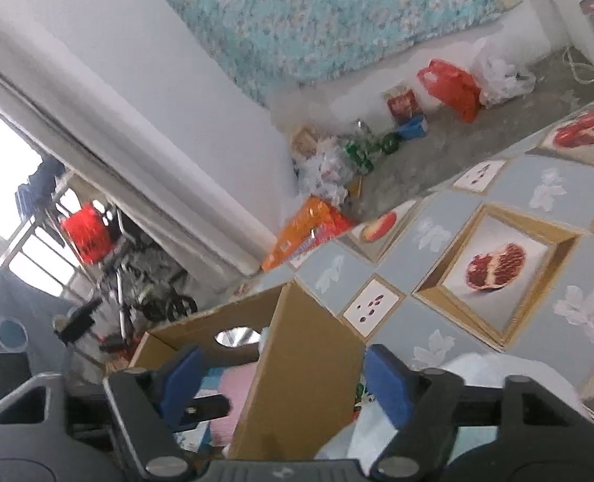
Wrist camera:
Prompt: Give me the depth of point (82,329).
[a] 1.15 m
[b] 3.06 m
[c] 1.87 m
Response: c

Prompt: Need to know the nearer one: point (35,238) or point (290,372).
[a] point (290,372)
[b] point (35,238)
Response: a

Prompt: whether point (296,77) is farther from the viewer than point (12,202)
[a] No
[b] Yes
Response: a

